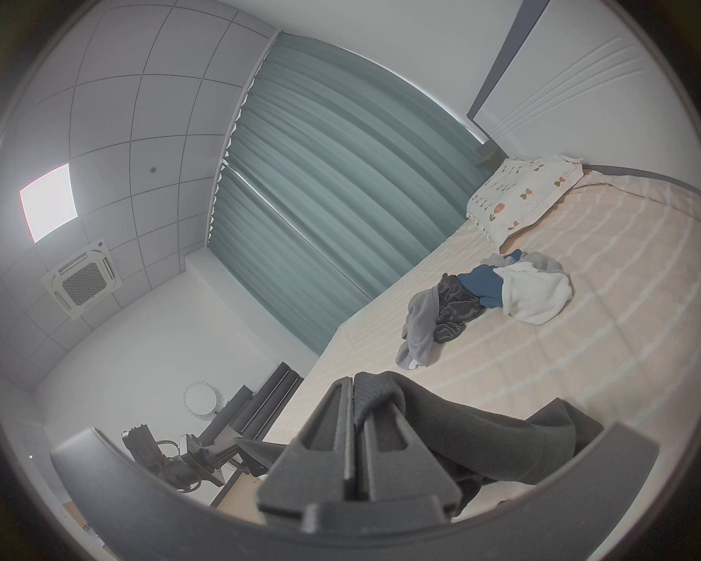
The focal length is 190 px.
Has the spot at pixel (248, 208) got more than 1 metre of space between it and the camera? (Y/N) Y
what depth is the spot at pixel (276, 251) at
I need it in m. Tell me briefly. Roughly 2.25 metres.
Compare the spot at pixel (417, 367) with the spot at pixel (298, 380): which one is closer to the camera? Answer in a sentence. I'd say the spot at pixel (417, 367).
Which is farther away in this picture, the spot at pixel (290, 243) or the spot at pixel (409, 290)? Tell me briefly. Looks like the spot at pixel (290, 243).
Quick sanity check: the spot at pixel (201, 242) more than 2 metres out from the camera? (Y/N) Y
